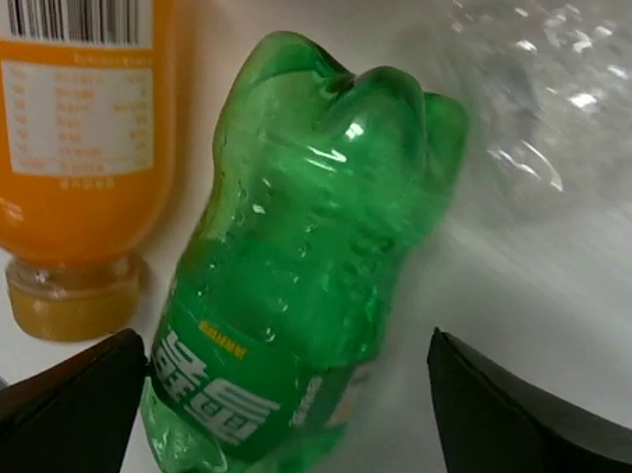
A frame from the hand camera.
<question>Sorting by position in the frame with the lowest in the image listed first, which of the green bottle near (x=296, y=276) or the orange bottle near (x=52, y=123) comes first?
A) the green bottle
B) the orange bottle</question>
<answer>A</answer>
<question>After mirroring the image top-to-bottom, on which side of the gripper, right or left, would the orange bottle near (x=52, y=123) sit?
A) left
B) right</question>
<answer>A</answer>
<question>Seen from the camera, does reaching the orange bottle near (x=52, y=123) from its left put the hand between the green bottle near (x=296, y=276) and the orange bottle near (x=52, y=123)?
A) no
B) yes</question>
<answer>A</answer>
